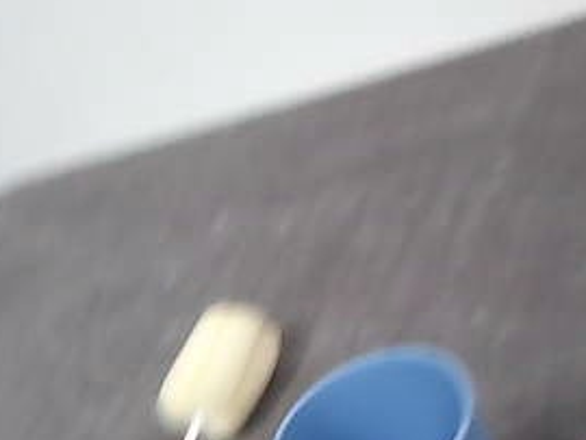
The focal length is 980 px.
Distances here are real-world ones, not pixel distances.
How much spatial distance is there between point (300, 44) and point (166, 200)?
0.607 ft

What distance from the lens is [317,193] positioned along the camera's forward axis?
75.8cm

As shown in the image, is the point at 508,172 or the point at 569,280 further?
the point at 508,172

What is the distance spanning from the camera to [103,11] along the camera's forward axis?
3.087 ft

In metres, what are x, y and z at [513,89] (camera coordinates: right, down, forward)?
(0.166, -0.098, 0.742)

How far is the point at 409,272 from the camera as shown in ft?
2.02

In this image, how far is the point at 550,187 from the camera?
0.61 m

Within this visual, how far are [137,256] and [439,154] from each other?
269 mm

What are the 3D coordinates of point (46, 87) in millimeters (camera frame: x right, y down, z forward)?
(-247, -132, 1019)

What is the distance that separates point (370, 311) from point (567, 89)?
0.23m

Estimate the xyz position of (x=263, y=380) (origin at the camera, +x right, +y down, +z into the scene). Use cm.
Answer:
(-1.8, 9.6, 58.3)

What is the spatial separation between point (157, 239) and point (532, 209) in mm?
347

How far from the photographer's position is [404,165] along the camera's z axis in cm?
72.8

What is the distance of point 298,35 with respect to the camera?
890mm

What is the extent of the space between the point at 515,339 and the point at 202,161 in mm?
467

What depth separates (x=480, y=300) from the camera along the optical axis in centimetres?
55.9

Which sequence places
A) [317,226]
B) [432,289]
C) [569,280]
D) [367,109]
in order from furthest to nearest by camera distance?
[367,109], [317,226], [432,289], [569,280]

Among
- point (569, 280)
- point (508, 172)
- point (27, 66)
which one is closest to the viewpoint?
point (569, 280)

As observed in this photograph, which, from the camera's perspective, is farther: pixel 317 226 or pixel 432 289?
pixel 317 226

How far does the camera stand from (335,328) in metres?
0.61

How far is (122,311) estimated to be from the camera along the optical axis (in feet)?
2.49

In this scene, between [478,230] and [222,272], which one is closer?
[478,230]

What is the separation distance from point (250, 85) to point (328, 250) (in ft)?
0.99
